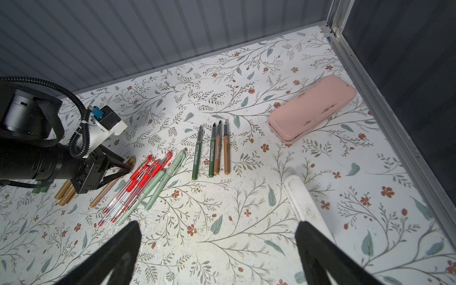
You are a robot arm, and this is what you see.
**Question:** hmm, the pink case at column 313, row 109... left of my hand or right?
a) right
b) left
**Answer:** a)

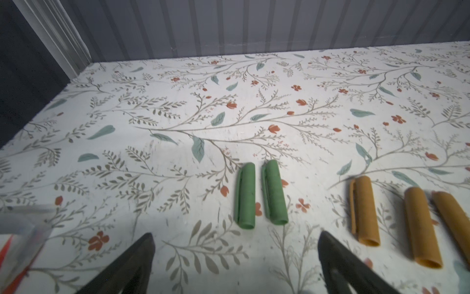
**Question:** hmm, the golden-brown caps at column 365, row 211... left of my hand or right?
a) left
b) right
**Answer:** b)

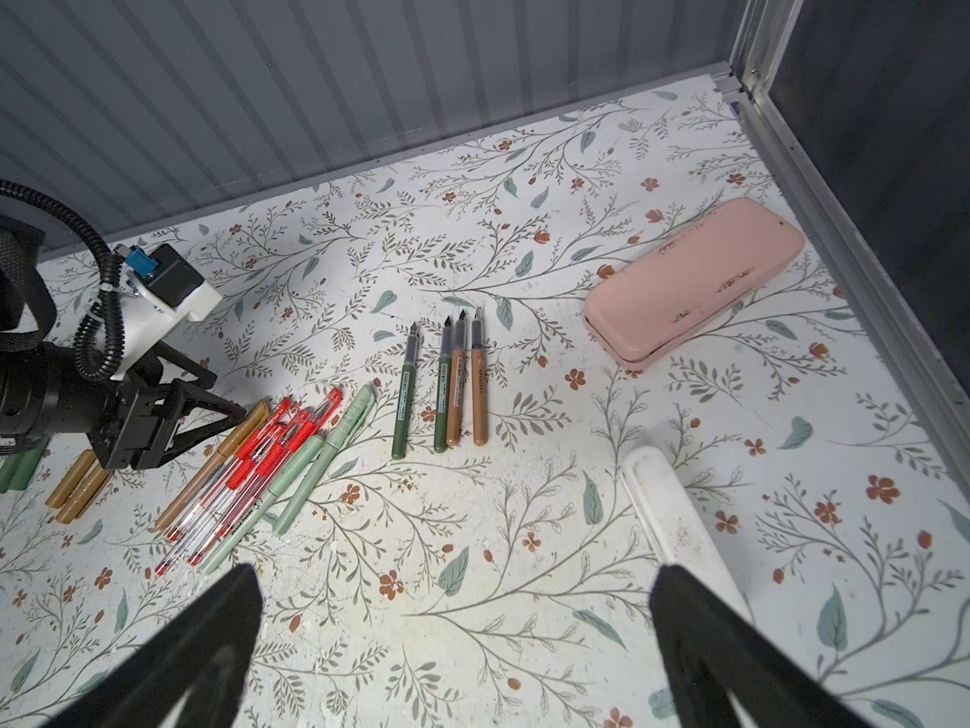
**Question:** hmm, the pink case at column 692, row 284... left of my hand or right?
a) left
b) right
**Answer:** b)

